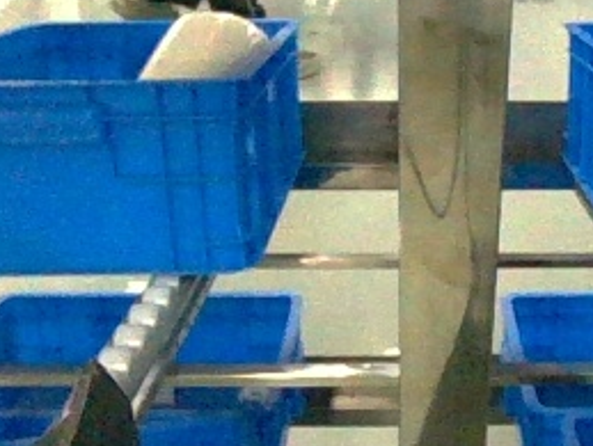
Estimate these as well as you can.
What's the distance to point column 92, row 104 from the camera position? The depth at point column 92, row 104 is 29 in.
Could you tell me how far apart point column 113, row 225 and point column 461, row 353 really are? The real-world distance between point column 113, row 225 and point column 461, row 353 is approximately 18 in.
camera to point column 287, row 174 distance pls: Point column 287, row 174 appears at a camera distance of 39 in.
